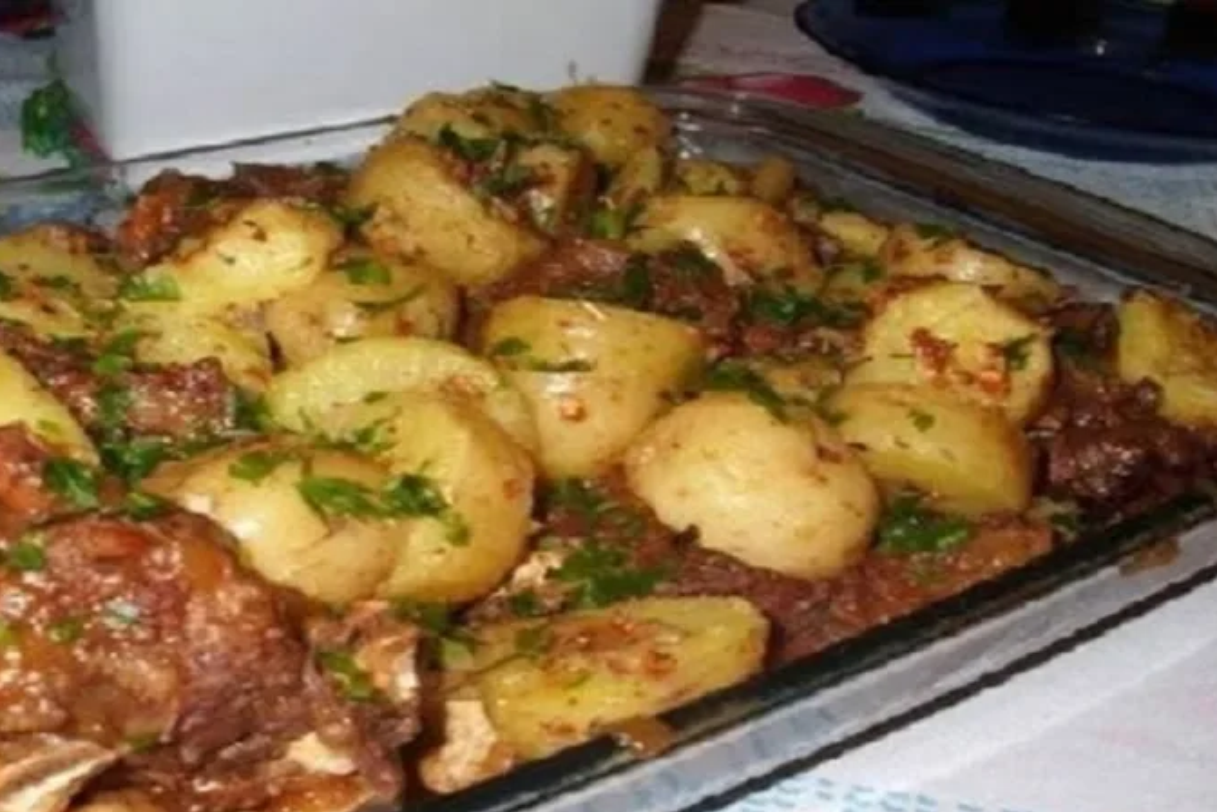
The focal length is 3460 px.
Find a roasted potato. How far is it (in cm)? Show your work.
Position in the image: (607, 666)
Endpoints: (451, 695), (770, 628)
Size in the image = √((770 - 451)² + (695 - 628)²) = 326 px
Real size ≈ 6.2 cm
Distance from the camera = focal length · real size / size in the image = 3460 · 6.2 / 326 = 65.8 cm
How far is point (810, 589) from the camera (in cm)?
70.9
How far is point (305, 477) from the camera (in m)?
0.672
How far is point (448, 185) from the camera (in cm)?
81.6
